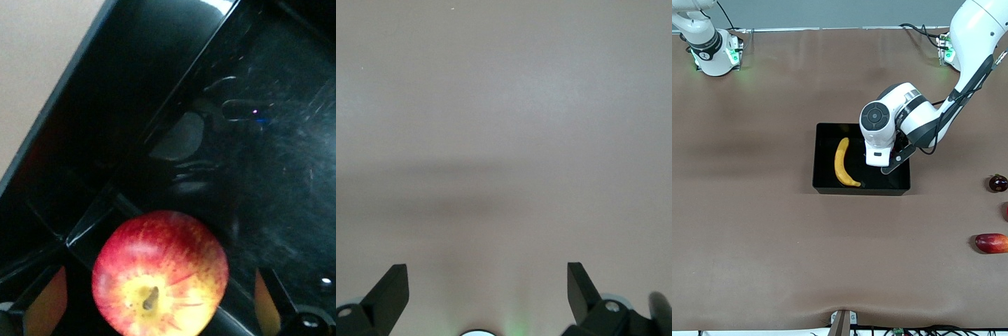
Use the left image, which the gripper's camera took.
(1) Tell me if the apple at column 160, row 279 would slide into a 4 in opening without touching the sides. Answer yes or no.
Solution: yes
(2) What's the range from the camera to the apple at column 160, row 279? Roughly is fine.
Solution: That's 6 in.
